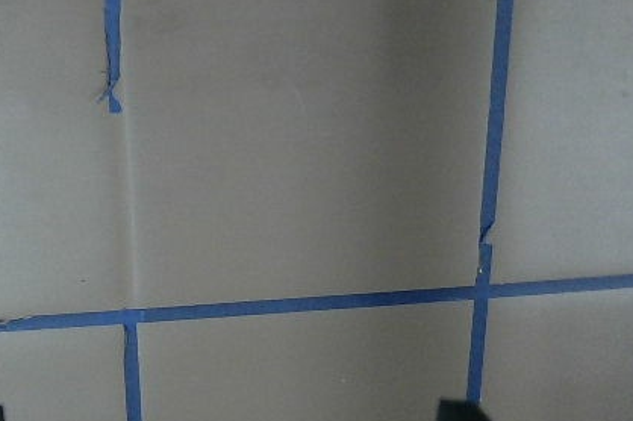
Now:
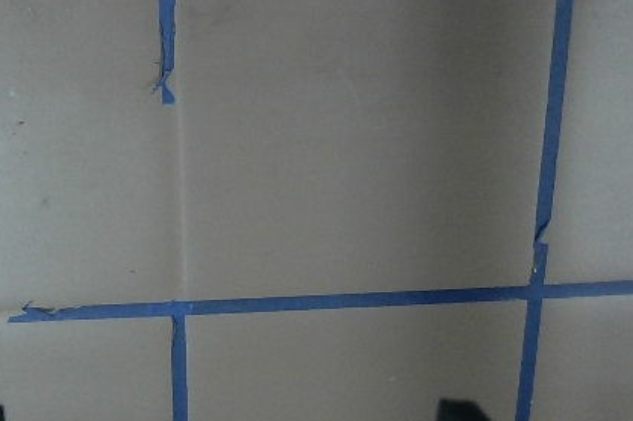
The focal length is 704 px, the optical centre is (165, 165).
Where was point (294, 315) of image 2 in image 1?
[246, 321]
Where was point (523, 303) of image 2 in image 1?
[469, 303]
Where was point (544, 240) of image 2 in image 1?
[489, 240]
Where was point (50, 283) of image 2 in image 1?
[1, 294]
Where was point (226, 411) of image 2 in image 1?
[181, 417]
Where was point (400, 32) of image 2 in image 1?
[344, 39]
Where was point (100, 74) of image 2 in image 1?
[46, 84]
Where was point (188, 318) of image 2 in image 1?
[140, 326]
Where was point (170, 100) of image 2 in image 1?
[117, 109]
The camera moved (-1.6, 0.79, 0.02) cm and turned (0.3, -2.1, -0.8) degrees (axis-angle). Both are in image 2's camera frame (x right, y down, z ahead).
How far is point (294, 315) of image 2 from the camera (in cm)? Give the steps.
Match in image 1: (246, 321)
Lens distortion: small
Corrected for the turn = (246, 321) rotated by (-0.3, 2.1, 0.8) degrees = (270, 327)
Parallax in x = 270 − 294 = -24 px
Pixels from centre = 270 − 165 = 105 px
Depth = (focal length × move right − pixels from centre × move ahead) / parallax = (704 × (-1.6) − 105 × 0.02) / (-24) = (-1126.4 − 2.1) / (-24) = -1128.5 / (-24) = 47.0 cm
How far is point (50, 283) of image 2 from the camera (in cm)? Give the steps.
Match in image 1: (1, 294)
Lens distortion: small
Corrected for the turn = (1, 294) rotated by (-0.3, 2.1, 0.8) degrees = (26, 295)
Parallax in x = 26 − 50 = -24 px
Pixels from centre = 26 − 165 = -139 px
Depth = (focal length × move right − pixels from centre × move ahead) / parallax = (704 × (-1.6) − (-139) × 0.02) / (-24) = (-1126.4 − (-2.78)) / (-24) = -1123.62 / (-24) = 46.8 cm
